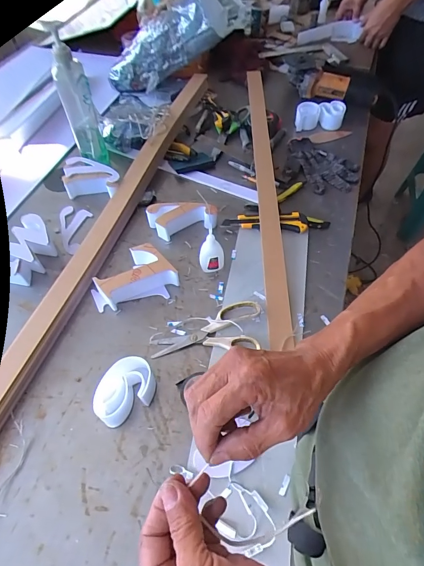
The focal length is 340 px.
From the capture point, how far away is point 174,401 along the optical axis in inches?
19.98

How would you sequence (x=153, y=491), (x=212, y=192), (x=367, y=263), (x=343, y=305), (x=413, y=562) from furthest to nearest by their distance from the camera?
(x=367, y=263), (x=212, y=192), (x=343, y=305), (x=153, y=491), (x=413, y=562)

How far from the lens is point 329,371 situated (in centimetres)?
29.1

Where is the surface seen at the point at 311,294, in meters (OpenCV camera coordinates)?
(0.178, 0.021, 0.615)

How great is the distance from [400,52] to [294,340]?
43.14 inches

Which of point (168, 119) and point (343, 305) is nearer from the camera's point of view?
point (343, 305)

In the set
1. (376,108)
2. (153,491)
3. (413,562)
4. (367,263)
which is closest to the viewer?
(413,562)

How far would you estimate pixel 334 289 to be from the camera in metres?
0.620

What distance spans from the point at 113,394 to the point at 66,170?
0.519 m

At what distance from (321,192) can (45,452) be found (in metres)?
0.699

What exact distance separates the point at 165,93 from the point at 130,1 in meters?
1.413

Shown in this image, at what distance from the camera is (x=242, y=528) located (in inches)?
16.23

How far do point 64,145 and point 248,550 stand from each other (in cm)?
89.6

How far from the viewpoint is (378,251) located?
158.2 cm

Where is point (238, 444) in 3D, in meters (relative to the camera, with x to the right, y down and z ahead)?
(0.020, 0.123, 0.264)

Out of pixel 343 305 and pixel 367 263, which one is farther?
pixel 367 263

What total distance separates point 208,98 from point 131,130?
0.847ft

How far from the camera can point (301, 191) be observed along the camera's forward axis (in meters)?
0.759

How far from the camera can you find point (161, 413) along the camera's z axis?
498 mm

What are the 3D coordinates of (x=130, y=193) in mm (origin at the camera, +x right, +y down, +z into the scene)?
(-174, -192, 738)

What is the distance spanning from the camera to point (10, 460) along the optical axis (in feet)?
1.530

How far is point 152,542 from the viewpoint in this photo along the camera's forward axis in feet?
0.844
